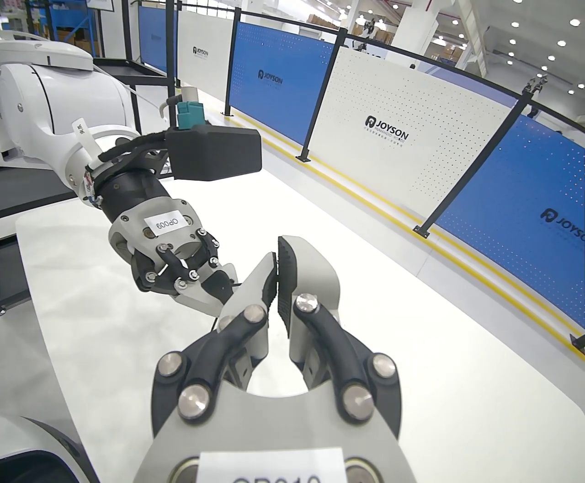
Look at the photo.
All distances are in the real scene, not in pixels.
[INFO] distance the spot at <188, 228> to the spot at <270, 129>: 212.0 cm
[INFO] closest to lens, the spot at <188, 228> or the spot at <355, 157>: the spot at <188, 228>
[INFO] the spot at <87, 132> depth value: 15.0 cm
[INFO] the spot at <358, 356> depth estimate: 7.0 cm
